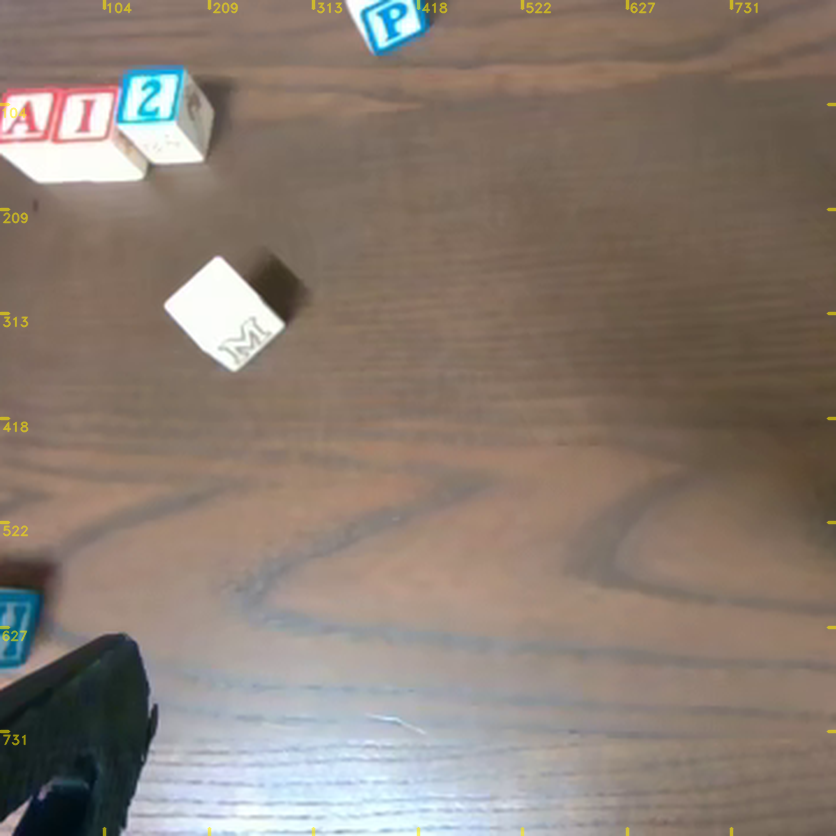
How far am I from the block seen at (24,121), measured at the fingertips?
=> Close to 14.5 inches.
